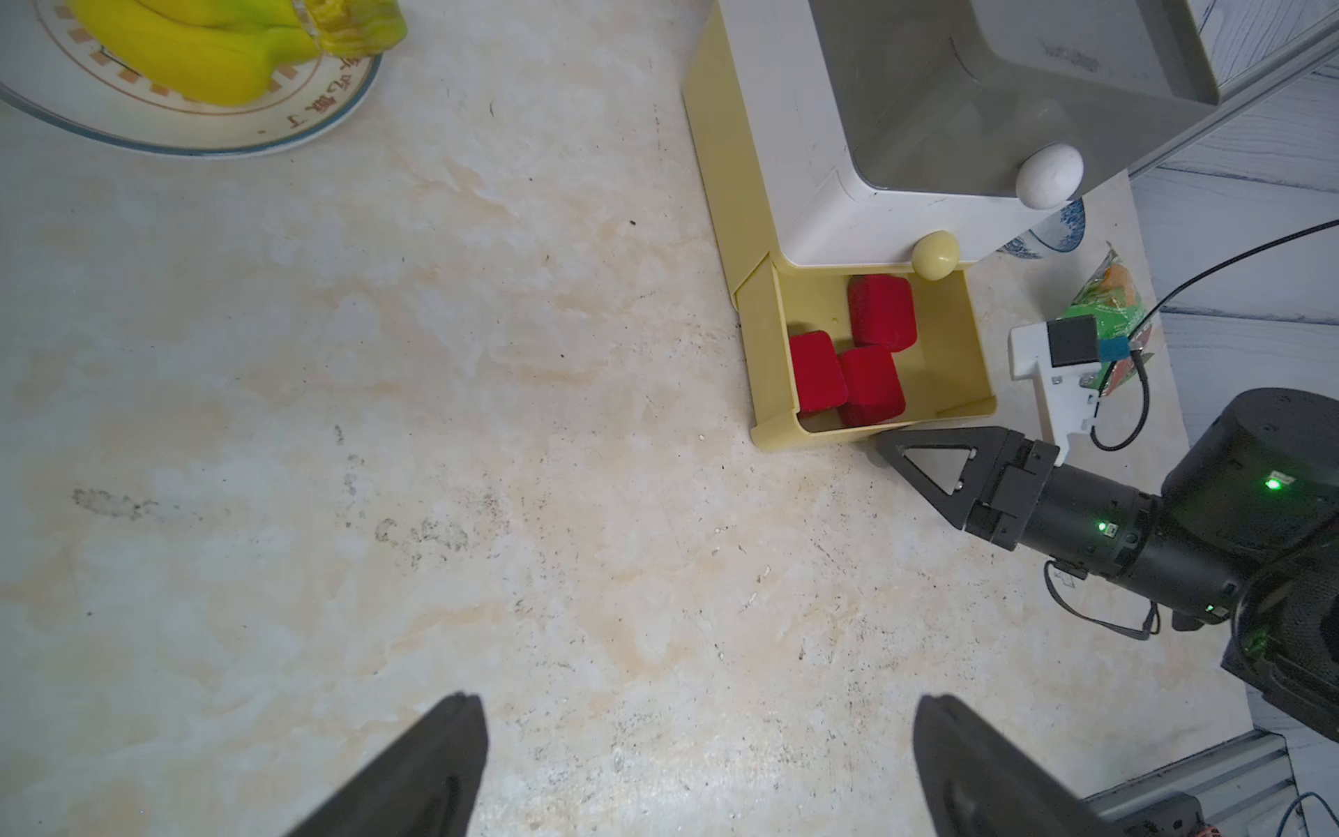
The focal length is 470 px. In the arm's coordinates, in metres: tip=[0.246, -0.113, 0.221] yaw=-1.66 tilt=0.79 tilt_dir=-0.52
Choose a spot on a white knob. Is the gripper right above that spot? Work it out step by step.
White knob: pixel (1048, 181)
Spot straight below the gripper: (551, 608)
Error right in the picture ≈ 0.211 m
Error up in the picture ≈ 0.202 m
Picture right, in the arm's axes = (cos(yaw), sin(yaw)) = (cos(-1.66), sin(-1.66)) = (-0.089, -0.996)
Picture up, in the arm's axes = (-sin(yaw), cos(yaw)) = (0.996, -0.089)
Move = error right × picture right + error up × picture up = 0.211 × (-0.089, -0.996) + 0.202 × (0.996, -0.089) = (0.182, -0.228) m
Goal = tip + move = (0.246, -0.113) + (0.182, -0.228) = (0.428, -0.341) m
Length of the move = √(0.182² + (-0.228)²) = 0.292 m
Lined up (within 0.02 m)? 0.292 ≥ 0.02, so no
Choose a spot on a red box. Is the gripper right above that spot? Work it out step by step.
Red box: pixel (881, 306)
Spot straight below the gripper: (551, 608)
Error right in the picture ≈ 0.237 m
Error up in the picture ≈ 0.210 m
Picture right, in the arm's axes = (cos(yaw), sin(yaw)) = (cos(-1.66), sin(-1.66)) = (-0.089, -0.996)
Picture up, in the arm's axes = (-sin(yaw), cos(yaw)) = (0.996, -0.089)
Move = error right × picture right + error up × picture up = 0.237 × (-0.089, -0.996) + 0.210 × (0.996, -0.089) = (0.188, -0.255) m
Goal = tip + move = (0.246, -0.113) + (0.188, -0.255) = (0.434, -0.368) m
Length of the move = √(0.188² + (-0.255)²) = 0.317 m
Lined up (within 0.02 m)? 0.317 ≥ 0.02, so no
